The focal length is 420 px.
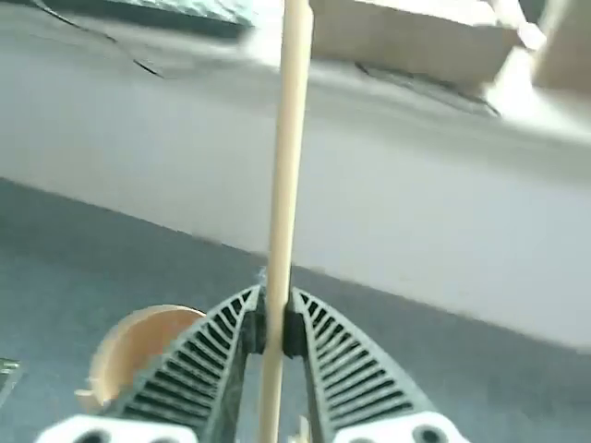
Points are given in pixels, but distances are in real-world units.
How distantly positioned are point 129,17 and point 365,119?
0.252 metres

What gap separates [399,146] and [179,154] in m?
0.264

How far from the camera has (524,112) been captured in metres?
0.386

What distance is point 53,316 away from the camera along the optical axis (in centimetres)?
49.1

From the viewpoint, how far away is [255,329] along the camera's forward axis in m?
0.116

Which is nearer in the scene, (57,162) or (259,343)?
(259,343)

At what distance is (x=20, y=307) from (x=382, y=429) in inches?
21.75

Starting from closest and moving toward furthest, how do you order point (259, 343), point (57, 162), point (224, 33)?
point (259, 343) → point (224, 33) → point (57, 162)

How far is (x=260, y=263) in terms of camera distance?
1.885 ft

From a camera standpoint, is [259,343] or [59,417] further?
[59,417]

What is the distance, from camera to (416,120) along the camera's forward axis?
0.410 meters

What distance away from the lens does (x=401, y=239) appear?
0.502 metres

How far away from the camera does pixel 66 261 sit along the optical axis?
0.558 m

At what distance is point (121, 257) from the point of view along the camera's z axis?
56.8 centimetres

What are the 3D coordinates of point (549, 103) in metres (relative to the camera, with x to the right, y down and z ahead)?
(0.236, -0.113, 0.399)

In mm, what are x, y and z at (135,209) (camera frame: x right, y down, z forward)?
(-241, -17, 600)

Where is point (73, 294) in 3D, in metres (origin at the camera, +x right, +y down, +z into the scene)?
(-0.284, 0.090, 0.517)

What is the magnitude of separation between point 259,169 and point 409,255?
0.210m

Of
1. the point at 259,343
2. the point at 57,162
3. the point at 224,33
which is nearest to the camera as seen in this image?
the point at 259,343

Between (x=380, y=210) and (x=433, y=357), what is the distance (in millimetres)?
179

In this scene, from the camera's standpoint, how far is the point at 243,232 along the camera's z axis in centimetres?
56.5

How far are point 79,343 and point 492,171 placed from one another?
1.575 feet

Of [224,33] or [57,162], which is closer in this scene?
[224,33]
